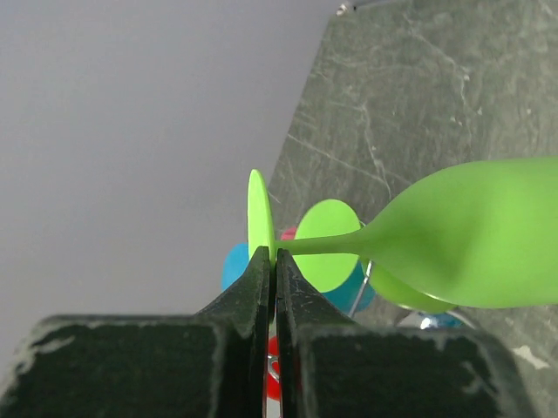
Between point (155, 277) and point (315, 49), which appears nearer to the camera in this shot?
point (155, 277)

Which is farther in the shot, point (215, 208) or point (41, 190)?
point (215, 208)

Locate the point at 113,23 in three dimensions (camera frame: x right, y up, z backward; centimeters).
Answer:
(-26.7, 30.5, -54.8)

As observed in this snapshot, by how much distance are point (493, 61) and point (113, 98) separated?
2.098 ft

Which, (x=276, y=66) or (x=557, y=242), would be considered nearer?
(x=557, y=242)

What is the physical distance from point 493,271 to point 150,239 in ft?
2.06

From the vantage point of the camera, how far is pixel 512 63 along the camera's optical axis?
0.54 m

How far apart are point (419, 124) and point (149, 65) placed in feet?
1.63

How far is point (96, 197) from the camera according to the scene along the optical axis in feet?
1.93

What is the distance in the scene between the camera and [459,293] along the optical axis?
0.16 metres

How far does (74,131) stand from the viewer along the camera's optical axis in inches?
21.45

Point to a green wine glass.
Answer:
[474, 231]

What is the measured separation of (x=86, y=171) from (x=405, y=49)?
2.120 ft

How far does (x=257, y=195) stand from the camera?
0.523ft

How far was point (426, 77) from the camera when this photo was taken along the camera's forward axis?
0.64 meters

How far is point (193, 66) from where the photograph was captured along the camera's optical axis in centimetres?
65.3

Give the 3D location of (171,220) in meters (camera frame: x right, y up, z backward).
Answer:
(-0.217, -0.019, -0.694)

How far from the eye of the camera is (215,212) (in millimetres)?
762
